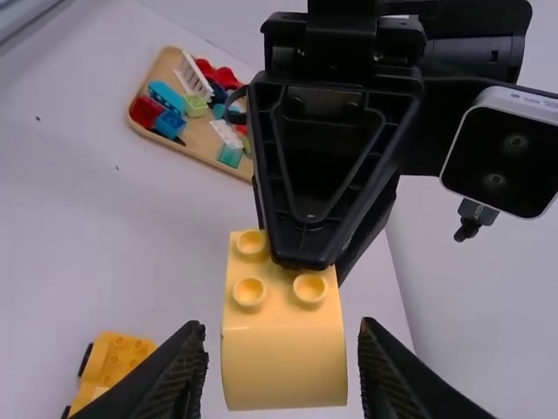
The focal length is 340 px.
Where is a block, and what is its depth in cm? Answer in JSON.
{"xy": [283, 367], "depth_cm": 8.5}
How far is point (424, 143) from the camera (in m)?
0.161
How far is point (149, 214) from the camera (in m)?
0.414
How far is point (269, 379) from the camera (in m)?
0.086
